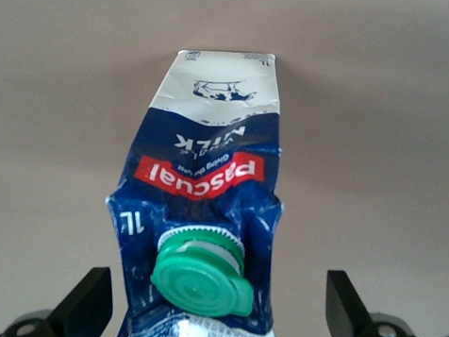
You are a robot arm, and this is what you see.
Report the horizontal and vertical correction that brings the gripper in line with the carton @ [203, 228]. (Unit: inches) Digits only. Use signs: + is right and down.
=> -0.1, -1.5
